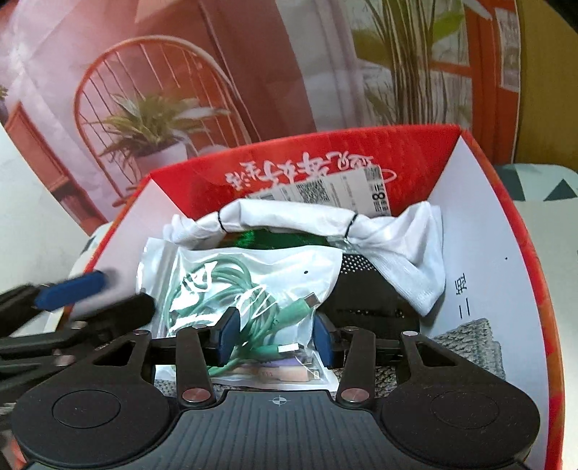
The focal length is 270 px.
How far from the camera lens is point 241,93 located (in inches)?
15.86

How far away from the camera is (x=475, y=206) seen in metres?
0.138

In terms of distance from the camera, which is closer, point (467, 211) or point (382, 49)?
point (467, 211)

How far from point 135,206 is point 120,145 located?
39.3 cm

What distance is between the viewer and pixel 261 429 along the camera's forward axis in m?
0.047

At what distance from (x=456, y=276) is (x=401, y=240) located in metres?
0.045

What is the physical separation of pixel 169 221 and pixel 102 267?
0.098 metres

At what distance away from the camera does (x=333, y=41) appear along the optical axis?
309mm

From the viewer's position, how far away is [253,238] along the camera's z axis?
225mm

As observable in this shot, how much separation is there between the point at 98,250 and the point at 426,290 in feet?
0.886

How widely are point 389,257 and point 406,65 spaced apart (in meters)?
0.349

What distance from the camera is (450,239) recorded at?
16.5cm

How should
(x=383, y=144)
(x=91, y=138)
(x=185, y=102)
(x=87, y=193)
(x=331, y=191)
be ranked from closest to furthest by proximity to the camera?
(x=383, y=144) < (x=331, y=191) < (x=185, y=102) < (x=91, y=138) < (x=87, y=193)

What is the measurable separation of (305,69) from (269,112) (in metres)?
0.103

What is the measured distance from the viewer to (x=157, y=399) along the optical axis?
0.051 metres

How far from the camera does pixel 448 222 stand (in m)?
0.171

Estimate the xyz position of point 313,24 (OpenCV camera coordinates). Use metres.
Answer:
(0.052, -0.337, 0.291)

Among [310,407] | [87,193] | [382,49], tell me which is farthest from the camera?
[87,193]

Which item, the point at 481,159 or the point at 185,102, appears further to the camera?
the point at 185,102

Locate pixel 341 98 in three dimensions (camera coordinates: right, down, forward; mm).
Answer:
(105, -254, 388)

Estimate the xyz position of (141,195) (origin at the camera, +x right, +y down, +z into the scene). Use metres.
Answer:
(-0.144, -0.059, 0.253)

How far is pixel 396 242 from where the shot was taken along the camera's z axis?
167 millimetres

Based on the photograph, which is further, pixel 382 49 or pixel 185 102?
pixel 185 102
